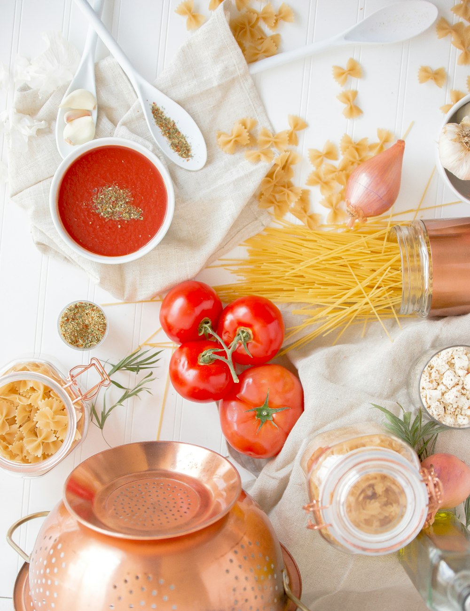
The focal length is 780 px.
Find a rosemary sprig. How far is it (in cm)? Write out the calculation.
Position in the image: (128, 392)
Edges: (94, 423), (159, 350)
Apparent span = sqrt((159 - 94)^2 + (423 - 350)^2) = 98 px
Actual span ≈ 9.3 cm
Depth = focal length * actual span / apparent span = 780 * 9.3 / 98 = 74.0 cm
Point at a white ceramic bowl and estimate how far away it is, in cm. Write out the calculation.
Position in the image: (58, 181)
Edges: (66, 157), (156, 243)
Apparent span = sqrt((156 - 66)^2 + (243 - 157)^2) = 124 px
Actual span ≈ 11.2 cm
Depth = focal length * actual span / apparent span = 780 * 11.2 / 124 = 70.5 cm
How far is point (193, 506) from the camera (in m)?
0.611
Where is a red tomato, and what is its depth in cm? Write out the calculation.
Position in the image: (261, 410)
Edges: (239, 451), (284, 368)
Apparent span = sqrt((284 - 239)^2 + (451 - 368)^2) = 94 px
Actual span ≈ 8.6 cm
Depth = focal length * actual span / apparent span = 780 * 8.6 / 94 = 71.4 cm
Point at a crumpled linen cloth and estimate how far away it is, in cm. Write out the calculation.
Position in the image: (196, 193)
Edges: (72, 261), (245, 63)
Apparent span = sqrt((245 - 72)^2 + (261 - 63)^2) = 263 px
Actual span ≈ 25.0 cm
Depth = focal length * actual span / apparent span = 780 * 25.0 / 263 = 74.1 cm
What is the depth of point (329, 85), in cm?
75.9
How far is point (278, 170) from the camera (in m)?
0.750
